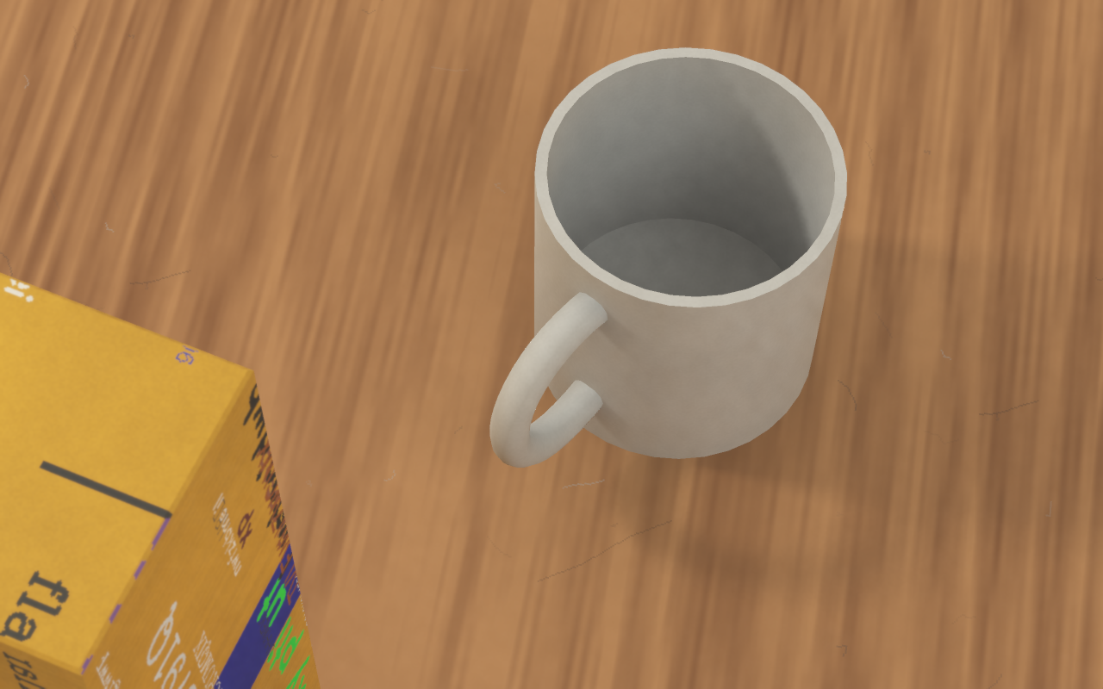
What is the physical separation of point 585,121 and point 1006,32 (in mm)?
166

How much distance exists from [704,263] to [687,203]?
18mm

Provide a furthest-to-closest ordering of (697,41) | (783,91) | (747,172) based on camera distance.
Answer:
(697,41)
(747,172)
(783,91)

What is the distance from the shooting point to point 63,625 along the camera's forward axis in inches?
15.50

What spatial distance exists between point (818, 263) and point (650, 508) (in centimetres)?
9.0

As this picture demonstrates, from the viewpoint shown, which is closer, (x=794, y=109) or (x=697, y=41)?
(x=794, y=109)

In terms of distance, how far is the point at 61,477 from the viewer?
1.337 feet

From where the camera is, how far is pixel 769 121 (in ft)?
2.014

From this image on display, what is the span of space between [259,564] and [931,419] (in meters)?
0.239

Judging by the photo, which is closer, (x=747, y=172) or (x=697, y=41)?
(x=747, y=172)

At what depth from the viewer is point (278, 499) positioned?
1.519ft

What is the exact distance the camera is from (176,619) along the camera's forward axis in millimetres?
428

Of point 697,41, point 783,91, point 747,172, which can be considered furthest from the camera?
point 697,41

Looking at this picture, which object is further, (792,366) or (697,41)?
(697,41)

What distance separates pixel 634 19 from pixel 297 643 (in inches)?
10.43

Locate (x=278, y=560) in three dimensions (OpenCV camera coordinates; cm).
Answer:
(-5.6, 4.4, 47.9)

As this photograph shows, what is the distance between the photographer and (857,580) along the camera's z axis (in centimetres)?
61.7

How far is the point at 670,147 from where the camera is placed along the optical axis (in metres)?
0.638

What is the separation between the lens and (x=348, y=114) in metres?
0.691

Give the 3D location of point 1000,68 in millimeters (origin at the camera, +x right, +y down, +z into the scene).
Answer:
(134, -82, 701)

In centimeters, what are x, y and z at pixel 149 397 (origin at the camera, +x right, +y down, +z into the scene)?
(-7.1, 0.9, 41.5)

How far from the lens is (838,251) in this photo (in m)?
0.668

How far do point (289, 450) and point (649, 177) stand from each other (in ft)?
0.406
